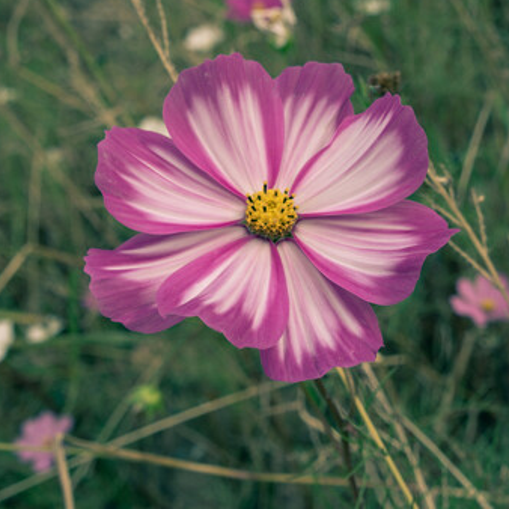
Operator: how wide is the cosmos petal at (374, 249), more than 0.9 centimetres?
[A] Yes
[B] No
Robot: [A]
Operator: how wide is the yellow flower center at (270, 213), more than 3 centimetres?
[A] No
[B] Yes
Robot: [A]
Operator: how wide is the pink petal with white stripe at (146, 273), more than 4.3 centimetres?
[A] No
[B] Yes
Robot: [A]
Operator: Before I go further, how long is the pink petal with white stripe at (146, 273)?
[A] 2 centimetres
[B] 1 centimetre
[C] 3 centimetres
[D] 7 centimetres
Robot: [C]
